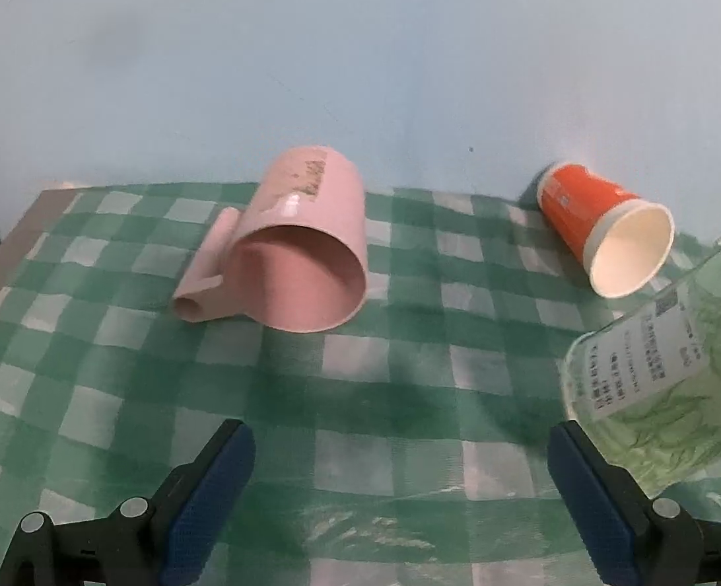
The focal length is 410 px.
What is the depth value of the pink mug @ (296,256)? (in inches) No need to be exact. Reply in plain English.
The camera depth at the pink mug @ (296,256) is 10 inches.
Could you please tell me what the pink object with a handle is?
A pink mug
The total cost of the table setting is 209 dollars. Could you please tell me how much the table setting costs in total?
The table setting costs 209 dollars in total.
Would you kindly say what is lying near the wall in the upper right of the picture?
It is an orange paper cup with a white rim.
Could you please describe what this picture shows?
A pink mug, an orange paper cup and a clear green-tinted container with a white label lie on a green and white checkered cloth in front of a pale blue wall, with two gripper fingers at the bottom.
